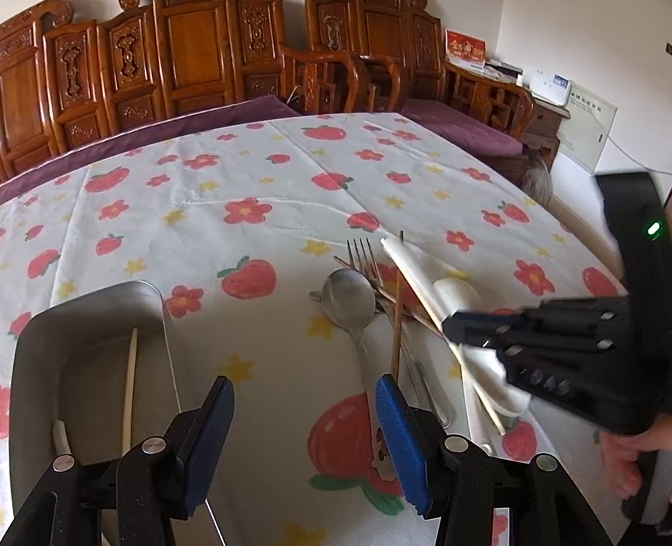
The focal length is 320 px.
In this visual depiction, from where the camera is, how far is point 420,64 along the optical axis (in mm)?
1289

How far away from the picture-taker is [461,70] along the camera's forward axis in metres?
1.233

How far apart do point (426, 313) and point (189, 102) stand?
115.4 centimetres

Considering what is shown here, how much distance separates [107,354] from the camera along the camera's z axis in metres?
0.199

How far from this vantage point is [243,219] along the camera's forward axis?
1.105ft

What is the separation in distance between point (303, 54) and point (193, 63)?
410 millimetres

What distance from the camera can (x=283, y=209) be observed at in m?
0.355

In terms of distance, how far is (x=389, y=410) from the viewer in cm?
10.4

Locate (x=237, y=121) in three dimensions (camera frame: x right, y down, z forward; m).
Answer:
(-0.293, -0.477, 0.890)

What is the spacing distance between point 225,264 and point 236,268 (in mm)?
12

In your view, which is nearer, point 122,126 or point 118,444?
point 118,444

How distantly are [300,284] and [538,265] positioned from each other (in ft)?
0.939

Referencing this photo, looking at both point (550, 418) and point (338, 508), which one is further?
point (550, 418)

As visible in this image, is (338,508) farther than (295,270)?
No

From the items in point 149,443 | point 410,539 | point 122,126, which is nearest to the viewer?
point 149,443

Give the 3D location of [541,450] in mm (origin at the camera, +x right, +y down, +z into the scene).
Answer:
(160, 127, 180)

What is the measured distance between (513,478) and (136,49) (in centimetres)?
134.8

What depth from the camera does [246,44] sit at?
38.03 inches

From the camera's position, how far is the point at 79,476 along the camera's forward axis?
50 mm

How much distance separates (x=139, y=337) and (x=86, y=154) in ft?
3.118

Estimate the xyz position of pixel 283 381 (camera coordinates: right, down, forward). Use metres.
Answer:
(-0.035, 0.073, 0.209)

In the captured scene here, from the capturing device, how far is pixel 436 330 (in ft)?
0.820

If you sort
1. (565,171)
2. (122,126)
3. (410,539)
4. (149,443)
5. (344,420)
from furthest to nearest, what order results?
1. (565,171)
2. (122,126)
3. (344,420)
4. (410,539)
5. (149,443)
